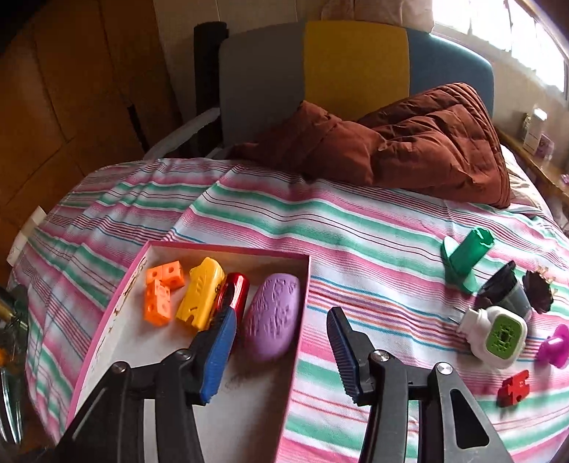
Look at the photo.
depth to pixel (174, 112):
115.9 centimetres.
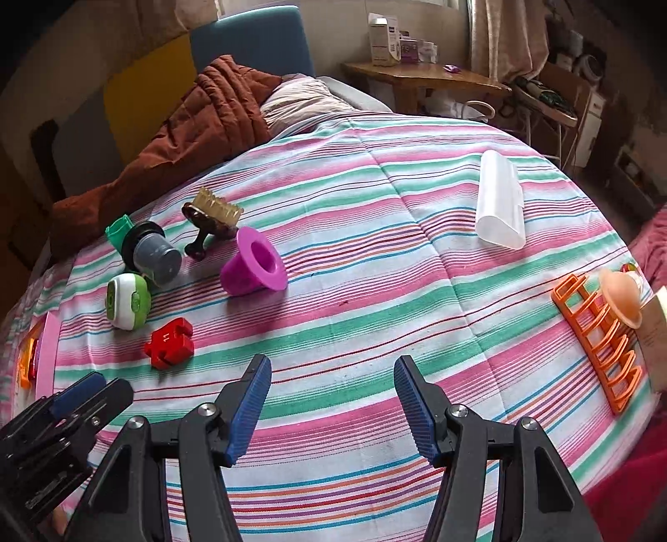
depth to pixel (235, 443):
6.5 centimetres.
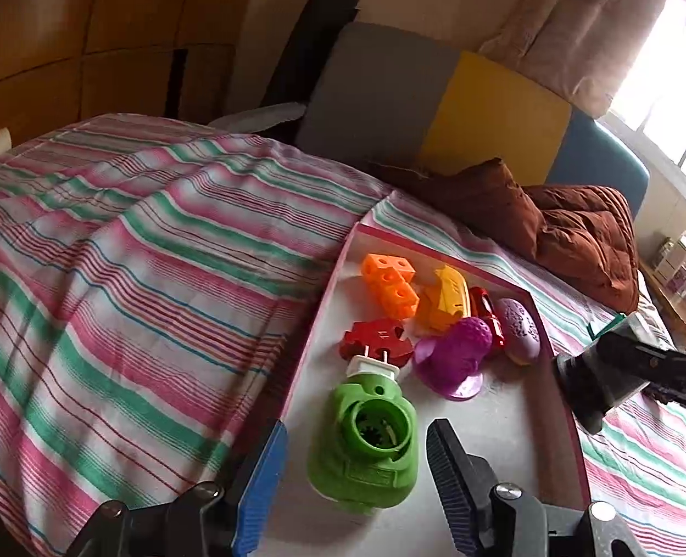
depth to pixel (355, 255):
30.4 centimetres.
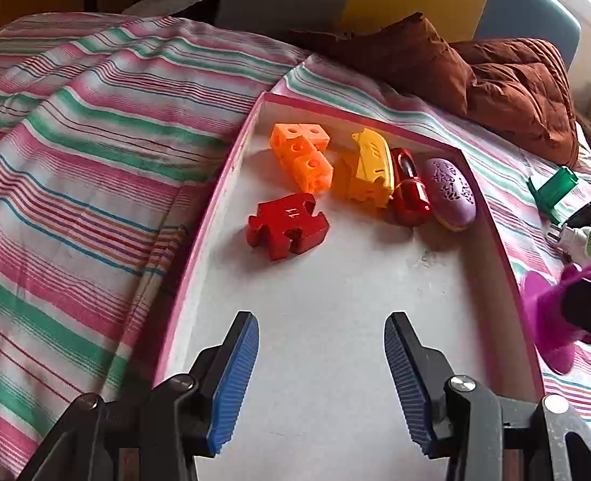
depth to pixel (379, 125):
26.4 centimetres.
